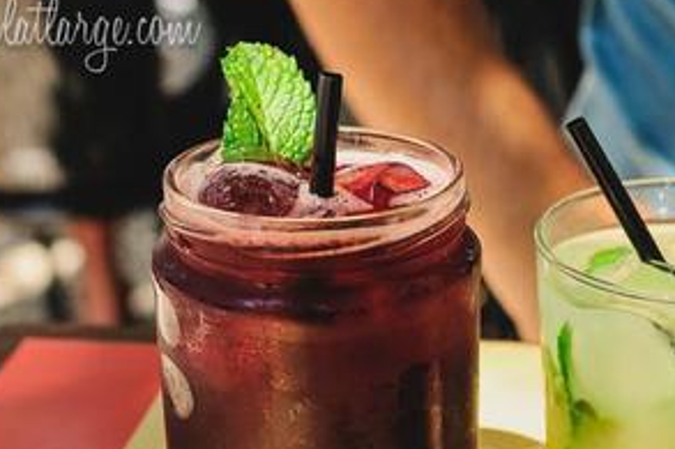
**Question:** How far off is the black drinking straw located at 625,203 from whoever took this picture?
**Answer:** 62.4 centimetres.

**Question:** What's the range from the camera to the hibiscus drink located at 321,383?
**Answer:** I'd say 57.6 centimetres.

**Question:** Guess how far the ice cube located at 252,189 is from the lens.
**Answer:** That's 57.5 centimetres.

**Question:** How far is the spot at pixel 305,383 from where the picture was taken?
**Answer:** The spot at pixel 305,383 sits about 57.5 centimetres away.

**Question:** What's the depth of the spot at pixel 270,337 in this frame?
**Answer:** Looks like 57.3 centimetres.

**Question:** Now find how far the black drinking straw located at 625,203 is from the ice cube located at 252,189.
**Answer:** Around 10.8 centimetres.

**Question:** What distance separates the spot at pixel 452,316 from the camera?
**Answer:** Somewhere near 59.3 centimetres.

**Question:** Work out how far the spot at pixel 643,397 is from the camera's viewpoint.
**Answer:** 61.1 centimetres.

